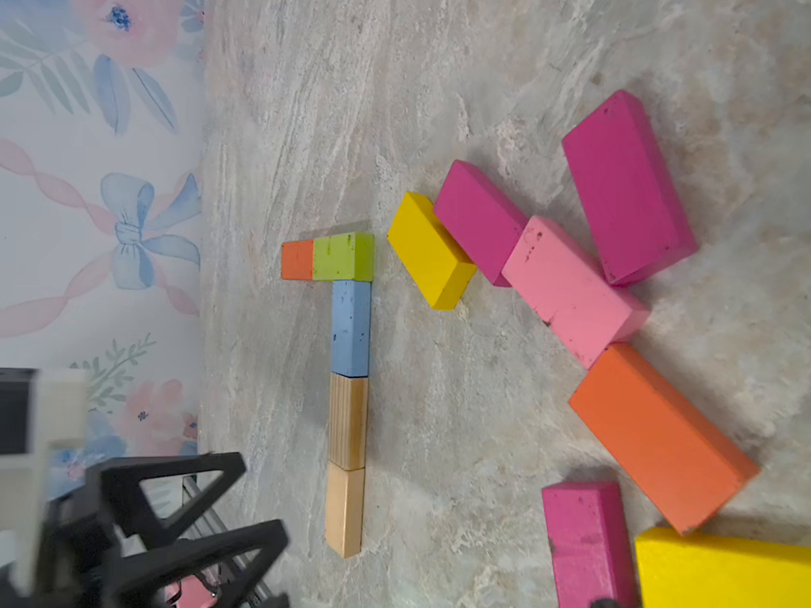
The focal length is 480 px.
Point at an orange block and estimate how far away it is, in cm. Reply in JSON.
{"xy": [677, 455], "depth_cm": 16.2}
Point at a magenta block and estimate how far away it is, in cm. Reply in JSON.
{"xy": [643, 239], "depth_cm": 17.0}
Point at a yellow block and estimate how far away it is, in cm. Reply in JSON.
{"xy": [759, 596], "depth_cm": 14.5}
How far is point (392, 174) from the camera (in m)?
0.313
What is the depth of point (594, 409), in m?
0.185
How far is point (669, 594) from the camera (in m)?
0.165
